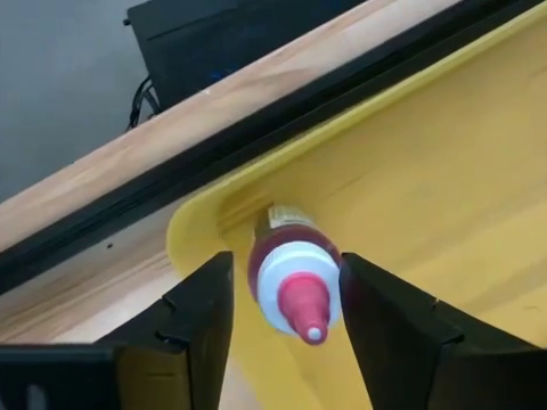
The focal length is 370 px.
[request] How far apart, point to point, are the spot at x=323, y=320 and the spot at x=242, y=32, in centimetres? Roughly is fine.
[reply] 51 centimetres
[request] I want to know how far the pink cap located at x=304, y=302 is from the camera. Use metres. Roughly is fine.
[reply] 0.10 metres
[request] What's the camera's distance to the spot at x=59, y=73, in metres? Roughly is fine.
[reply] 1.00 metres
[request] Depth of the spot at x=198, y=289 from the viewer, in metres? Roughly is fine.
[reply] 0.08 metres
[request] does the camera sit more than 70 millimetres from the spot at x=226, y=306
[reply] yes
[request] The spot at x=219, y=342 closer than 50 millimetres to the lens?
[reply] no
